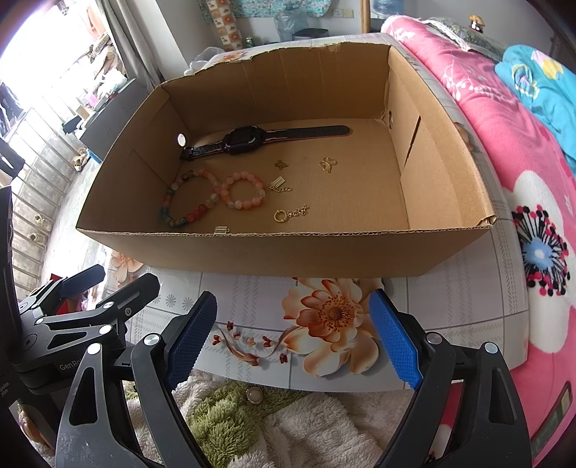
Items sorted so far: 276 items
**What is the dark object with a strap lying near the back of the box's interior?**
A wristwatch.

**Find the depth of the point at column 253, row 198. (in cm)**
22.9 centimeters

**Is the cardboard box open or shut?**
The cardboard box is open.

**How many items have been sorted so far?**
276 items.

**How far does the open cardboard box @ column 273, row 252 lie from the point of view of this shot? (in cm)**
12.1 centimeters

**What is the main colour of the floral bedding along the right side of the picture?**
The floral bedding is mainly pink.

